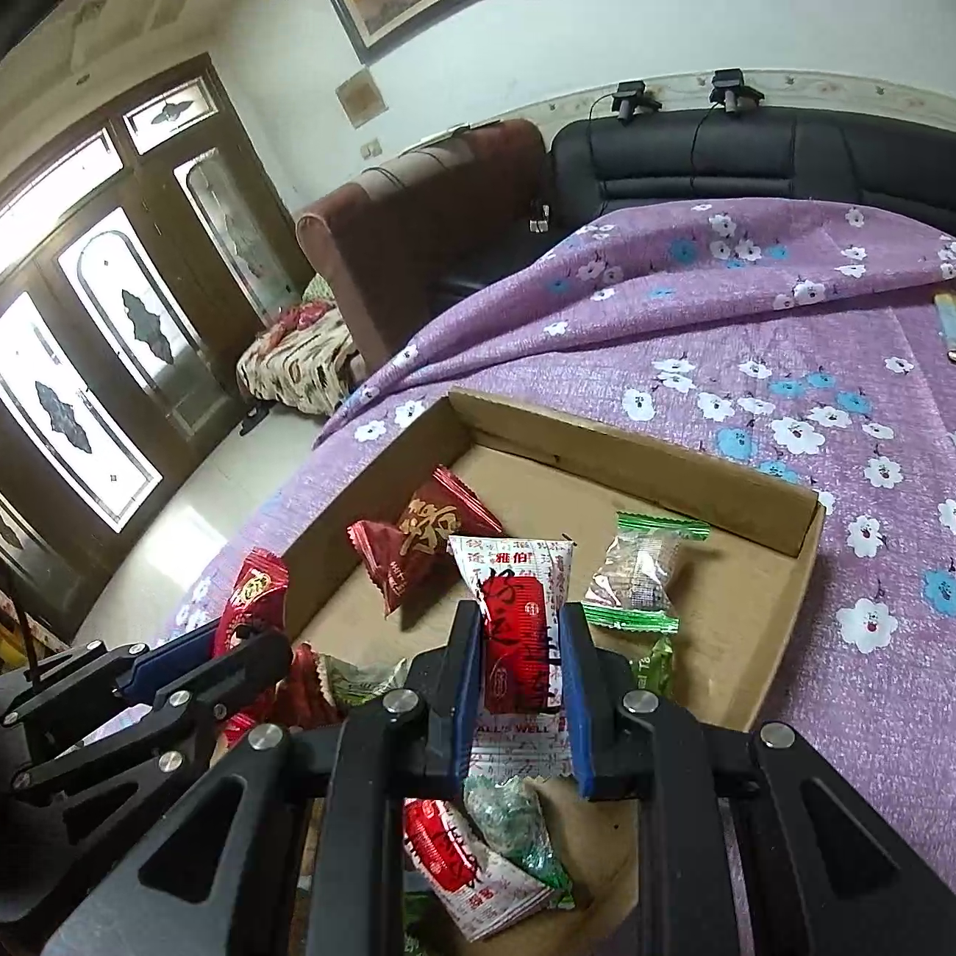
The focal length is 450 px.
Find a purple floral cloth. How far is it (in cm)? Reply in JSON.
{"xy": [764, 333], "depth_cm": 26.0}
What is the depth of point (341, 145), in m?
1.806
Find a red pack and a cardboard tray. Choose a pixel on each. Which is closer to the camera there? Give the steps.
Red pack: pixel (400, 556), depth: about 19.1 cm
Cardboard tray: pixel (551, 473), depth: about 23.3 cm
Depths: 19.1 < 23.3
Closer: red pack
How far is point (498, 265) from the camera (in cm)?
116.6
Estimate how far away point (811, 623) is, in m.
0.142
